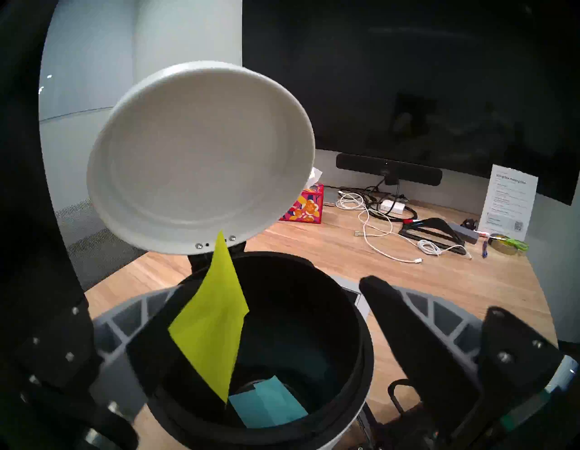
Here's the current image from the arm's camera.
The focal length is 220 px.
(1) Tell me the distance from the viewpoint to the round white domed lid at (200, 157). Report lengths in cm.
Solution: 18.6 centimetres
(2) Which lies at the greater depth: pixel (271, 162) or the teal sheet at (266, 405)?
Solution: The teal sheet at (266, 405)
(3) Looking at this photo, what's the depth of pixel (356, 149)? Report lengths in cm.
Solution: 100.2 centimetres
(4) Where along the depth axis is pixel (380, 15), counting from the camera? Report lengths in cm.
Solution: 71.1 centimetres
(5) Does pixel (338, 296) sit beyond the 30 centimetres mark from the camera? (yes/no)
Solution: No
(6) Which has more distance from the camera: pixel (165, 249) or pixel (191, 90)?
Solution: Pixel (165, 249)
(7) From the round white domed lid at (200, 157), how far is the teal sheet at (266, 405)? Report lengths in cm.
Solution: 30.1 centimetres
